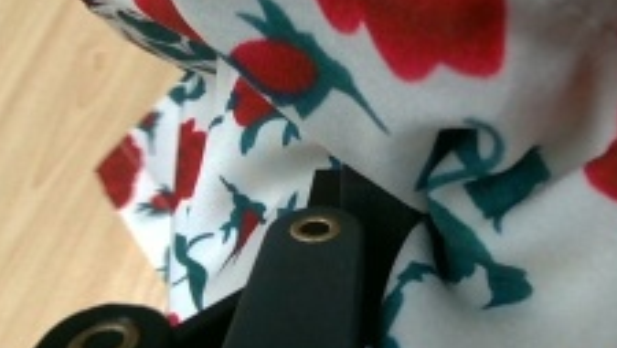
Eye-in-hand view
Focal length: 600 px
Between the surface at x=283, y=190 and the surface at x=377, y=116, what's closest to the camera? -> the surface at x=377, y=116
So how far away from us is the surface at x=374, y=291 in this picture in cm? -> 8.2 centimetres
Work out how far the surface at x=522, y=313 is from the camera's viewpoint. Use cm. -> 6.6 centimetres
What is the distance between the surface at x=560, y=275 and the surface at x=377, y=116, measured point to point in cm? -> 3.1 centimetres
